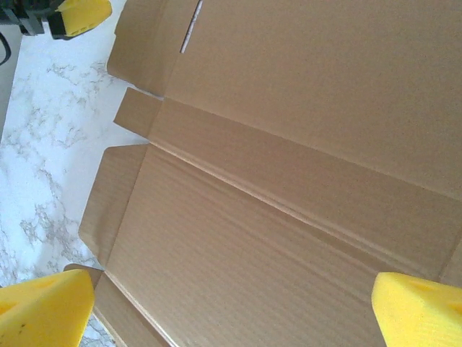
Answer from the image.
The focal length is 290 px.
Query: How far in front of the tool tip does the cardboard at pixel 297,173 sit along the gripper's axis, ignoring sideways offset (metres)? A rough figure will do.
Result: roughly 0.13m
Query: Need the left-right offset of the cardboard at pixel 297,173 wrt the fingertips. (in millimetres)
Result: right 49mm
